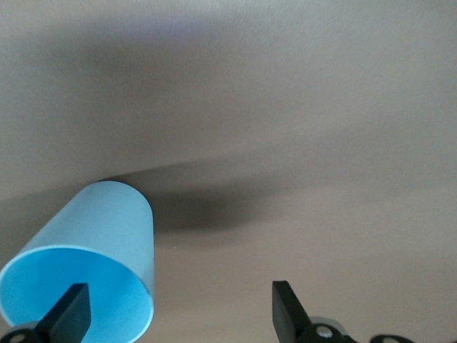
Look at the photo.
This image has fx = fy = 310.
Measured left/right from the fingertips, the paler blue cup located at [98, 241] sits 0.040m to the left.
